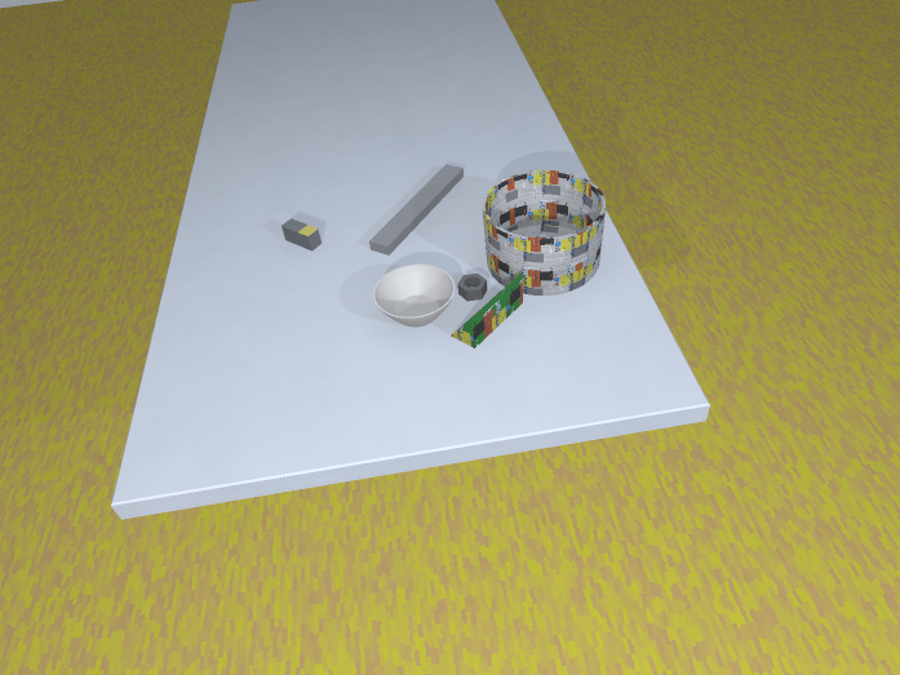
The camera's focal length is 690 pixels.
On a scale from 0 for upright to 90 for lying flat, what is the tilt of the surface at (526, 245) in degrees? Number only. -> 0
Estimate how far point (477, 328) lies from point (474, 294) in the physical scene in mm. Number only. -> 82
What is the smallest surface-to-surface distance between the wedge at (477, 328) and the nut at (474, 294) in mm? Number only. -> 9
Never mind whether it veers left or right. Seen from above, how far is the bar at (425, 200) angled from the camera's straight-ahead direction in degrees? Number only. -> 34
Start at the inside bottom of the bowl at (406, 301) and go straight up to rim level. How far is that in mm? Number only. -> 32
